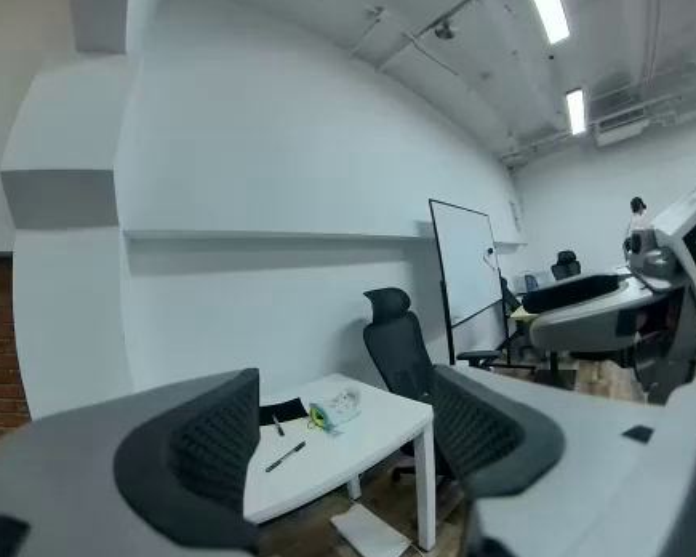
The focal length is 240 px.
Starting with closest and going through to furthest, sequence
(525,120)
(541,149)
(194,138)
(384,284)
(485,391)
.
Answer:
(485,391), (194,138), (384,284), (525,120), (541,149)

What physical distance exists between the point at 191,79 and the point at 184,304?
1.046m

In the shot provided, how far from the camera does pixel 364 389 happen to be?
980mm

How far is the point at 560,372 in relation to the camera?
1.874 meters

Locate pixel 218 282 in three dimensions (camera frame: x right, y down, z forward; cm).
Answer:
(-57.2, 2.6, 99.7)

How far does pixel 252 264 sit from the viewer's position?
43.34 inches

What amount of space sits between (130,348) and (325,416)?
2.279 feet

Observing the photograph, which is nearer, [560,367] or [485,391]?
[485,391]

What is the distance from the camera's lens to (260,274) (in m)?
1.120

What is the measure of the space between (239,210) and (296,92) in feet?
2.828

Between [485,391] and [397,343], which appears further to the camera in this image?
[397,343]

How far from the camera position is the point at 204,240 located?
96.9cm

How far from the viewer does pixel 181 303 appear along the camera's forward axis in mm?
894

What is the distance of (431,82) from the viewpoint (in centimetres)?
198.8

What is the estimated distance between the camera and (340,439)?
65.4cm

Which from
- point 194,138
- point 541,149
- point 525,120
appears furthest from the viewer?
point 541,149

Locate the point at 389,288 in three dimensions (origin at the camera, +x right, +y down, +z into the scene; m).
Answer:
(0.236, 0.061, 1.366)

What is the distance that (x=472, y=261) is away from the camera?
74.67 inches

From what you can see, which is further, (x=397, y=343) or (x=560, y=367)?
(x=560, y=367)

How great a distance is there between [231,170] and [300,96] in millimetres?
698

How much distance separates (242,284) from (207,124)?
746 mm

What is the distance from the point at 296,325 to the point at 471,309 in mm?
1329

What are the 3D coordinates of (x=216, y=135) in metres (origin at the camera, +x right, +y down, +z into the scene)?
(-0.582, -0.620, 0.873)
